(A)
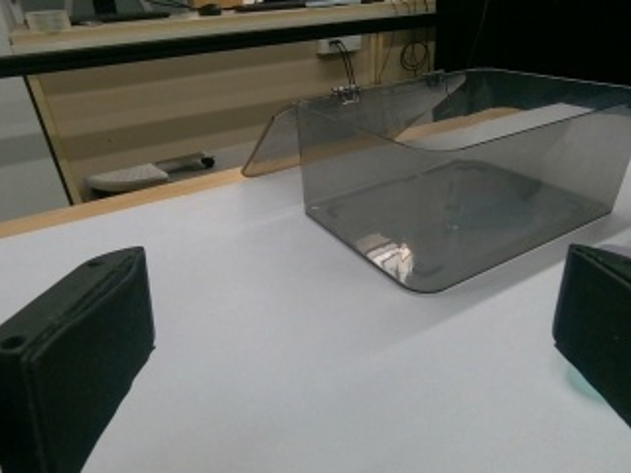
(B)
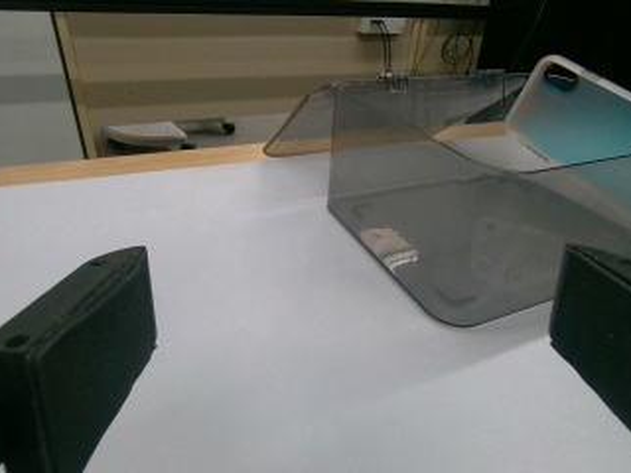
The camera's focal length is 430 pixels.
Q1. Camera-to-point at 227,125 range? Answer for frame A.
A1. ~1480 mm

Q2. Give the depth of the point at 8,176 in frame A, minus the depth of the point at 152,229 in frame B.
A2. 876 mm

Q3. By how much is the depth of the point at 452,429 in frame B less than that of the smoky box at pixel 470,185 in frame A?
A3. 58 mm

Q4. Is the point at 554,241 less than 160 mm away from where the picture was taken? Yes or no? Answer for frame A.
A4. No

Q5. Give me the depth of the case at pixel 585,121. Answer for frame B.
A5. ~356 mm

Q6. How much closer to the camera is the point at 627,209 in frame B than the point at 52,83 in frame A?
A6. 926 mm

